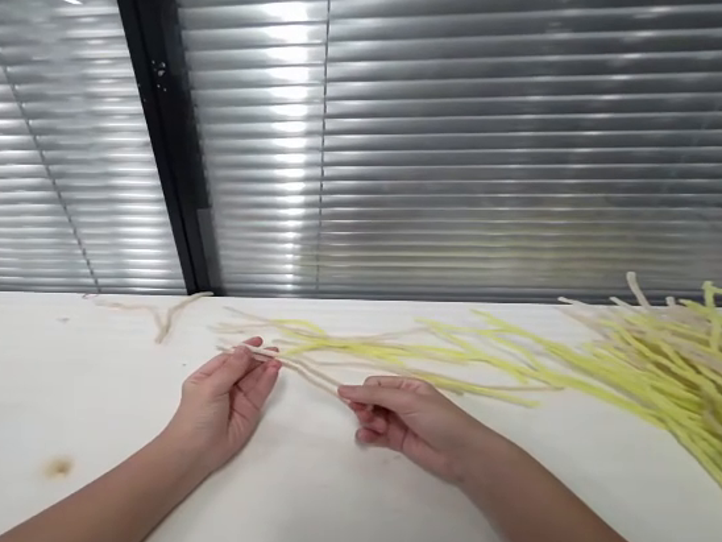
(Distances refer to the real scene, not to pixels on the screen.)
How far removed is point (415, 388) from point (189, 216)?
34.9 cm

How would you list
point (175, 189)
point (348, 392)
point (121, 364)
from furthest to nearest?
point (175, 189) → point (121, 364) → point (348, 392)

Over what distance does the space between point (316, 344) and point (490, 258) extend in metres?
0.38

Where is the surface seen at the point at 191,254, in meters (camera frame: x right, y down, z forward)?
(-0.219, -0.029, 0.508)

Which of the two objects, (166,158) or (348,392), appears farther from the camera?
(166,158)

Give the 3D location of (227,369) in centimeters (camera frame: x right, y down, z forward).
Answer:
(-10.5, 10.4, 31.3)

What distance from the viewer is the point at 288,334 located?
1.548 feet

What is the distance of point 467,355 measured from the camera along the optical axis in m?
0.47

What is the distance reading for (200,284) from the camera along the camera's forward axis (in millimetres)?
542

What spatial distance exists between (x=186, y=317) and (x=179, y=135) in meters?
0.28

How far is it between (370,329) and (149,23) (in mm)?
458

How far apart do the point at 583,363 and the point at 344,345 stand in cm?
23.9

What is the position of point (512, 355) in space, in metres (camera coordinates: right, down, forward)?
(0.155, 0.119, 0.479)

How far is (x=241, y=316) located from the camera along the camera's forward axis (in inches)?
19.17

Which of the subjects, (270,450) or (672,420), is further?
(672,420)

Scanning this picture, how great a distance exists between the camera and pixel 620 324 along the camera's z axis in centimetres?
53.8

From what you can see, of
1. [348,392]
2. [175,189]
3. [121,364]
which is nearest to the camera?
[348,392]

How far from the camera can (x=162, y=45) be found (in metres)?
0.36

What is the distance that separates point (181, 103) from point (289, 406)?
1.378 feet

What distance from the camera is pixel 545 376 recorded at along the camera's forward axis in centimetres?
45.6

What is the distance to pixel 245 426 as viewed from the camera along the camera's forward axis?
329 mm

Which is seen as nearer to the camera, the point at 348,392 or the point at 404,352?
the point at 348,392

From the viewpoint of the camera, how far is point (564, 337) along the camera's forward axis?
0.51m
